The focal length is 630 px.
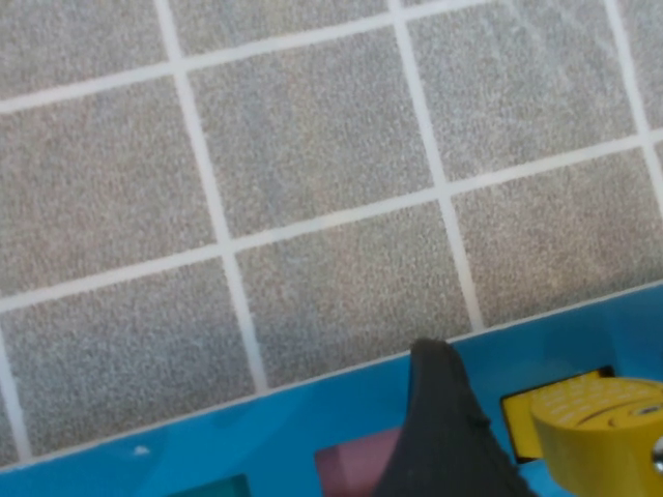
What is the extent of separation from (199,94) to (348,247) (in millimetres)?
44

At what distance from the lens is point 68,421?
0.12 meters

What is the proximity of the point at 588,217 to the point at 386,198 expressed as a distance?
0.04m

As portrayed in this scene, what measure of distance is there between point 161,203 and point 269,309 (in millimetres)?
30

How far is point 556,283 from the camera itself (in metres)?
0.13

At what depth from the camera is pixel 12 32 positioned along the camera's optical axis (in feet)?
0.42

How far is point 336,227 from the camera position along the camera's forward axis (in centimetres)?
12.9

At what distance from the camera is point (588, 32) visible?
0.14m

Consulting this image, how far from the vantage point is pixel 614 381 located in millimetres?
117

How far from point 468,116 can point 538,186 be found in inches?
0.82

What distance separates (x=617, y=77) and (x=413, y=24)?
0.04m

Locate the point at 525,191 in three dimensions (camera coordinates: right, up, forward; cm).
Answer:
(4.0, 1.3, 13.3)

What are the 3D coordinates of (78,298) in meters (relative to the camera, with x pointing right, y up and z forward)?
(-0.050, -0.009, 0.124)

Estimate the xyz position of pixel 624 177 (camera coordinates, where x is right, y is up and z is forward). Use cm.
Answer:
(6.2, 1.6, 13.5)

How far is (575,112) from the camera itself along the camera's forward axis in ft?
0.44

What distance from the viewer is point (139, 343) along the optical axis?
0.12 m

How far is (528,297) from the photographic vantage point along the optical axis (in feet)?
0.43

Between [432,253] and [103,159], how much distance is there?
0.07m
